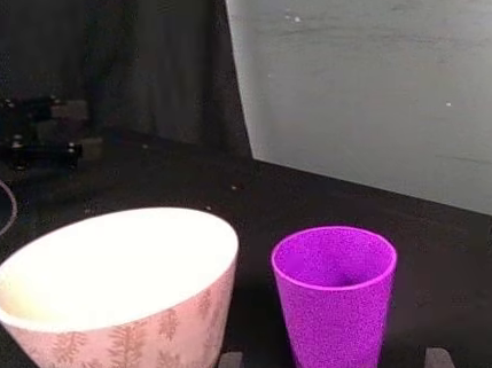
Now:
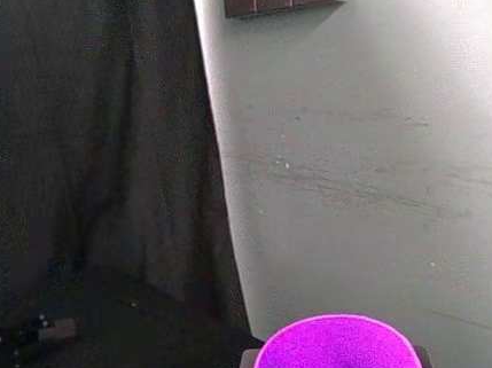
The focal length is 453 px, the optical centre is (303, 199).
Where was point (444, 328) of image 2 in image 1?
[458, 172]
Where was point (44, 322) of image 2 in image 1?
[55, 100]
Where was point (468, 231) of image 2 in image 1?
[487, 61]
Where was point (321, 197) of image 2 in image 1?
[333, 49]
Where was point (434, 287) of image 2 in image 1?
[449, 129]
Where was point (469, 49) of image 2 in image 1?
out of view
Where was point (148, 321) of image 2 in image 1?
[161, 156]
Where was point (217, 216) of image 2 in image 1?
[226, 77]
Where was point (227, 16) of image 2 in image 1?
out of view
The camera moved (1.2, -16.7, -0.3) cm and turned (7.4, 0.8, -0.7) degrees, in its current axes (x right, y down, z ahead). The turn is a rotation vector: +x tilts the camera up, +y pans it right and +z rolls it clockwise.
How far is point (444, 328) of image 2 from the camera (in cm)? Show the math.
Match in image 1: (458, 172)
Lens distortion: small
Corrected for the turn = (458, 172) rotated by (-7.4, -0.8, 0.7) degrees = (451, 232)
Disparity in y = 232 − 328 = -96 px
Pixels from centre = 232 − 199 = 33 px
Depth = (focal length × move down − pixels from centre × move ahead) / disparity = (453 × (-16.7) − 33 × (-0.3)) / (-96) = (-7565.1 − (-9.9)) / (-96) = -7555.2 / (-96) = 78.7 cm
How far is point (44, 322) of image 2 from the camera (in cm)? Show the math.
Match in image 1: (55, 100)
Lens distortion: small
Corrected for the turn = (55, 100) rotated by (-7.4, -0.8, 0.7) degrees = (53, 156)
Disparity in y = 156 − 322 = -166 px
Pixels from centre = 156 − 199 = -43 px
Depth = (focal length × move down − pixels from centre × move ahead) / disparity = (453 × (-16.7) − (-43) × (-0.3)) / (-166) = (-7565.1 − 12.9) / (-166) = -7578 / (-166) = 45.7 cm
